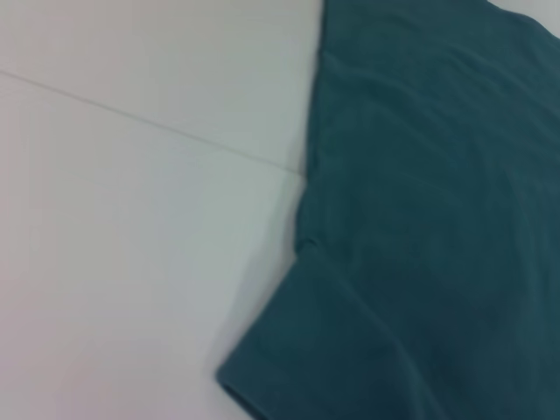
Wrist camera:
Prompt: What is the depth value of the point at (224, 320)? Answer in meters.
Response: 0.228 m

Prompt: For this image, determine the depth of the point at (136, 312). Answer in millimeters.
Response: 216 mm

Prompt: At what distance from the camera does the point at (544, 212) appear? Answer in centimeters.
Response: 36.5 cm

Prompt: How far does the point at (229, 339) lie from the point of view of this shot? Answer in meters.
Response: 0.223 m

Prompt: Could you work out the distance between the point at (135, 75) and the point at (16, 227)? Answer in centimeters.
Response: 12.0 cm

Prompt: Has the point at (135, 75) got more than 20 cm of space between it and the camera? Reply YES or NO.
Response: YES

